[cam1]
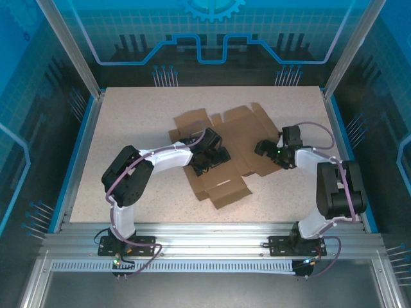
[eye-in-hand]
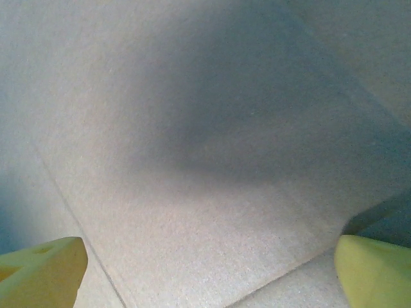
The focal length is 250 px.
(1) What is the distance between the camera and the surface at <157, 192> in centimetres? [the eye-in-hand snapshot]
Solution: 13.3 centimetres
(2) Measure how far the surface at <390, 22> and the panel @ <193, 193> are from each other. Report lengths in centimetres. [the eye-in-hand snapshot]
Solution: 10.1 centimetres
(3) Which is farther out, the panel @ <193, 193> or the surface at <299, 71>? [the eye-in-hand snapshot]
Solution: The panel @ <193, 193>
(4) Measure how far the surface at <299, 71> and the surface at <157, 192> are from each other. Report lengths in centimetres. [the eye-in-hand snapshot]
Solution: 8.9 centimetres
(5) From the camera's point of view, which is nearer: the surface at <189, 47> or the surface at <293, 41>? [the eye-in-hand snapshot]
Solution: The surface at <293, 41>
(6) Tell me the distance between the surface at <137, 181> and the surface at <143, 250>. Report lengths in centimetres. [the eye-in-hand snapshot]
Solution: 3.9 centimetres
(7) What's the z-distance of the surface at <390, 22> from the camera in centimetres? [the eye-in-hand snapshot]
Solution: 8.4 centimetres
